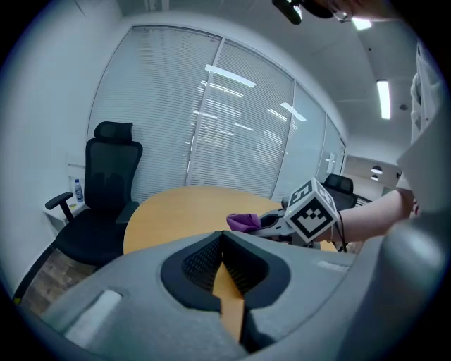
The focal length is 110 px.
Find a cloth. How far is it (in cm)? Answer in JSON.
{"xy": [244, 221], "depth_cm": 23.2}
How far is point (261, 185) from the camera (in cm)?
129.6
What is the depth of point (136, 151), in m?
0.682
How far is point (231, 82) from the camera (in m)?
0.870
